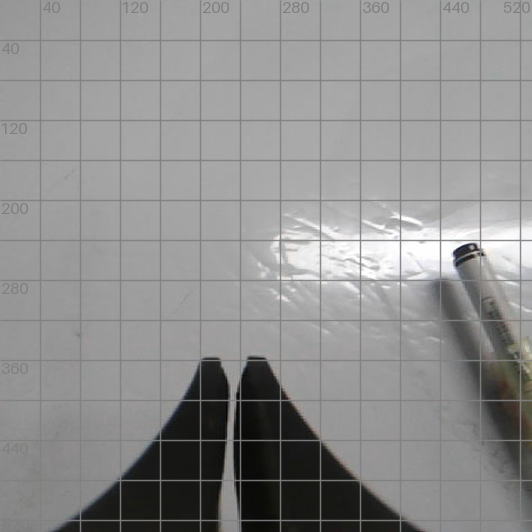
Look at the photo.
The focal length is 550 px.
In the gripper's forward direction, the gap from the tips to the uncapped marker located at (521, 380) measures 11 centimetres.
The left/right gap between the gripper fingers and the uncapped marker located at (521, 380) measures 13 centimetres right.
